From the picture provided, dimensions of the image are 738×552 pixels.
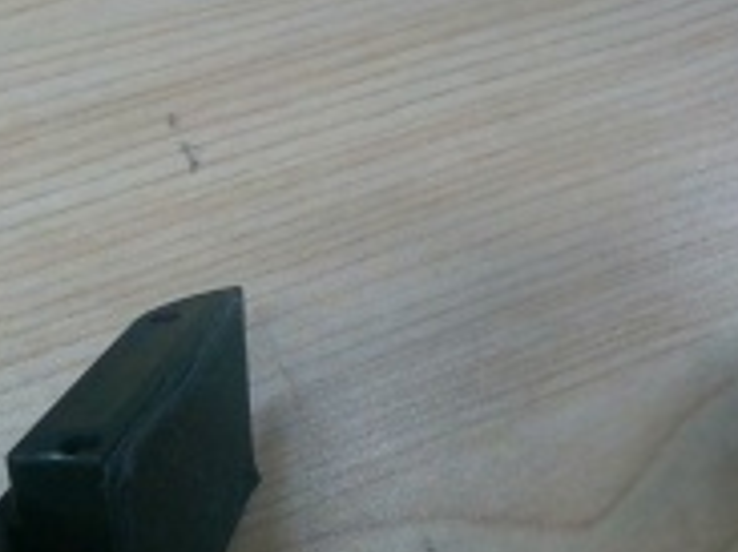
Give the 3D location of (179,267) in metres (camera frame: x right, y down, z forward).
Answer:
(-0.026, -0.001, 0.124)

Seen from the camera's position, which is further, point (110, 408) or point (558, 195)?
point (558, 195)

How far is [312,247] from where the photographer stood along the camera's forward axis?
0.407 ft

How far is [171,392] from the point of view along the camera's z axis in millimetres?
74

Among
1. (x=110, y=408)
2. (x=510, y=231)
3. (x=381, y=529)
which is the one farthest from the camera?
(x=510, y=231)

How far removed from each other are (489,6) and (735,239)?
0.06 meters

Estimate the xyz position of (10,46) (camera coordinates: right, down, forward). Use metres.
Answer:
(-0.057, -0.037, 0.147)

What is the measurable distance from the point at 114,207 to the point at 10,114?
25mm

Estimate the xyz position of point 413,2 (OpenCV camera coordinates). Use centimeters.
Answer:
(0.8, -4.5, 14.8)

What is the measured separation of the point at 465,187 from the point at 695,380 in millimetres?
43

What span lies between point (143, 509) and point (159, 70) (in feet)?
0.30

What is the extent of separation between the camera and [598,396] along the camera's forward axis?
0.360 feet

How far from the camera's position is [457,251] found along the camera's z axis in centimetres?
12.2

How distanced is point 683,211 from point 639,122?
0.02 meters

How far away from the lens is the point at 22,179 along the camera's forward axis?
5.24 inches

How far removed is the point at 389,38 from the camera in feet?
0.47

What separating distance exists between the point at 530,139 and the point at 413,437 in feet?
0.17

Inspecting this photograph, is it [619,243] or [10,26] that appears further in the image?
[10,26]

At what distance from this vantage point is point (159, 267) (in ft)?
0.41

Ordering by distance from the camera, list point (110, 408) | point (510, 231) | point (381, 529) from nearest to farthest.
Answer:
point (110, 408)
point (381, 529)
point (510, 231)

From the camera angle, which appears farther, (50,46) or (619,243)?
(50,46)

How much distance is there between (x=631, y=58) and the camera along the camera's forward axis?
13.9 cm

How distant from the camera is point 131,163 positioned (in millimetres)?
134
